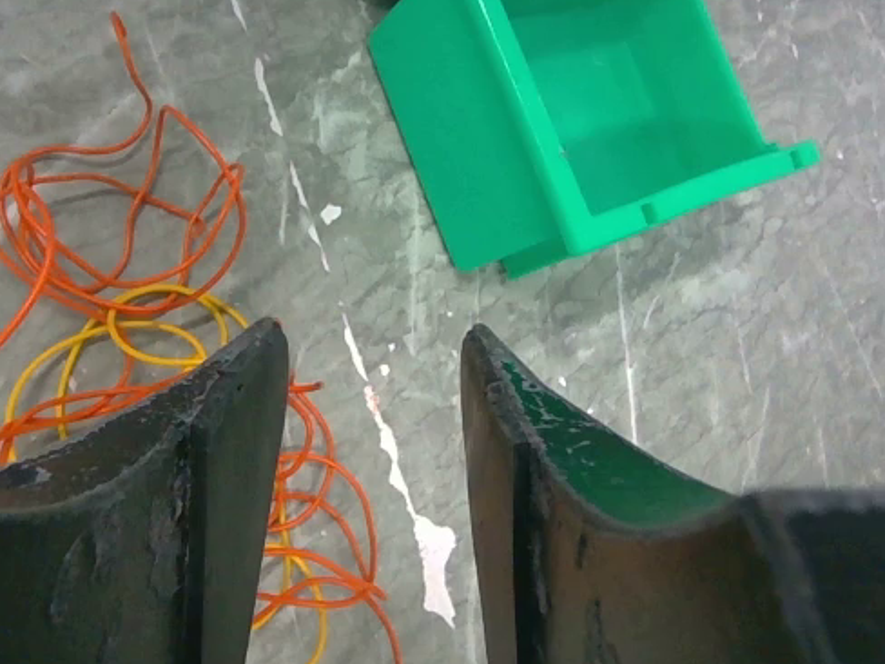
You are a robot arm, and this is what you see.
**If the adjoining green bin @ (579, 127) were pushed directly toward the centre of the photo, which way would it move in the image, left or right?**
Left

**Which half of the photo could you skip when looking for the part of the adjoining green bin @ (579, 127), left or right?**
Left

